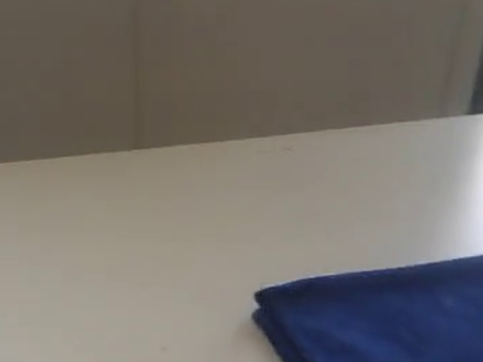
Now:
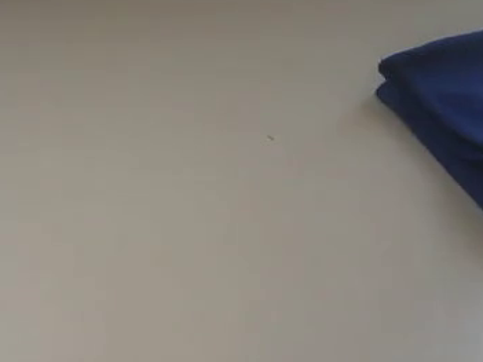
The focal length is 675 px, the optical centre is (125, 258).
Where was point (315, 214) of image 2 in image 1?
out of view
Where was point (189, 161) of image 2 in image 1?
out of view
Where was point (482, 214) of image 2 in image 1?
out of view
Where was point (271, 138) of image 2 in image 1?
[164, 351]
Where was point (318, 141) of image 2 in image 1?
[204, 358]
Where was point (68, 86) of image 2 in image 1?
out of view
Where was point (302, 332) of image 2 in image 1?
out of view
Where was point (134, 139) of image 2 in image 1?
[42, 340]
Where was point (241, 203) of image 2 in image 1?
out of view
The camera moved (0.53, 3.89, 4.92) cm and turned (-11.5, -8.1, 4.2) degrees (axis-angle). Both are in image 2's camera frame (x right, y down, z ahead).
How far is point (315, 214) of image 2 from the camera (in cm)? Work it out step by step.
Same point in image 1: out of view, so can't triangulate
Depth by eye ≈ 35.3 cm
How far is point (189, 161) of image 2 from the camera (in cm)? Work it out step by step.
Same point in image 1: out of view, so can't triangulate
Depth by eye ≈ 40.9 cm
